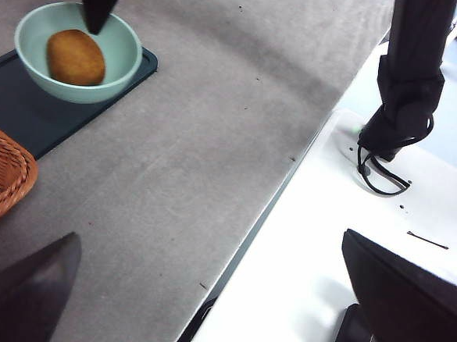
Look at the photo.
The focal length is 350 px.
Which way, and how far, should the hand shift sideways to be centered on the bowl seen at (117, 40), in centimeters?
12.6 cm left, approximately.
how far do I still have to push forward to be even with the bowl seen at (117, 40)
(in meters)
Looks like 0.385 m.
